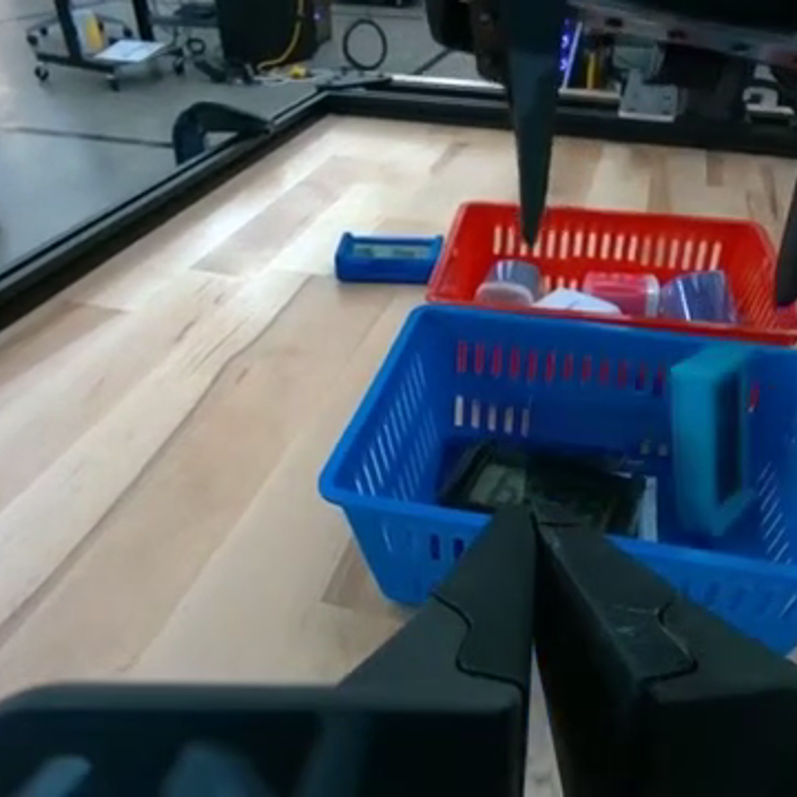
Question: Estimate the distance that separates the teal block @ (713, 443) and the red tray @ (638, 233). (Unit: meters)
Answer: Roughly 0.157 m.

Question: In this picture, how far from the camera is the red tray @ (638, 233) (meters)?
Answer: I'd say 0.366 m.

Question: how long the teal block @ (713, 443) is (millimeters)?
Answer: Approximately 69 mm.

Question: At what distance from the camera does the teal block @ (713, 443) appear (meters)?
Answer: I'd say 0.245 m.

